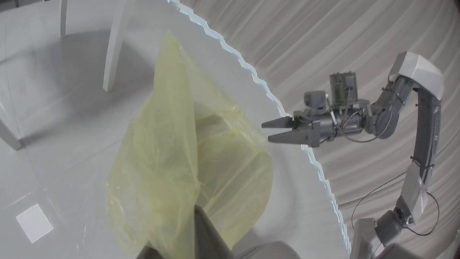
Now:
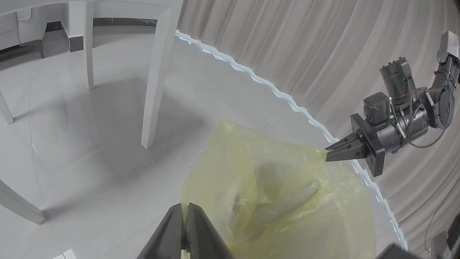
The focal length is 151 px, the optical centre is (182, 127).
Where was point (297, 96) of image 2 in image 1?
[260, 69]
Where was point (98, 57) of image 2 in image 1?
[71, 8]
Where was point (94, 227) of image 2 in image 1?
[60, 150]
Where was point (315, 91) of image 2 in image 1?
[277, 68]
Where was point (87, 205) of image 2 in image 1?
[56, 133]
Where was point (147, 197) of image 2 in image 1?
[103, 129]
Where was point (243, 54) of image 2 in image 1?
[217, 20]
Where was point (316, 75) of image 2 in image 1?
[281, 54]
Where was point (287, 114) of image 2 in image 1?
[245, 83]
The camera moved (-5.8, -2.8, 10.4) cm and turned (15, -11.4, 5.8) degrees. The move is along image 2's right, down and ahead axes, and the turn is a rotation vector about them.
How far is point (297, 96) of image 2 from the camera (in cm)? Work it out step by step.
Match in image 1: (260, 69)
Lens distortion: too large to triangulate
Estimated depth ≈ 103.7 cm
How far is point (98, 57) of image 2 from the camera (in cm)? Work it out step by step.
Match in image 1: (71, 8)
Lens distortion: too large to triangulate
Estimated depth ≈ 76.1 cm
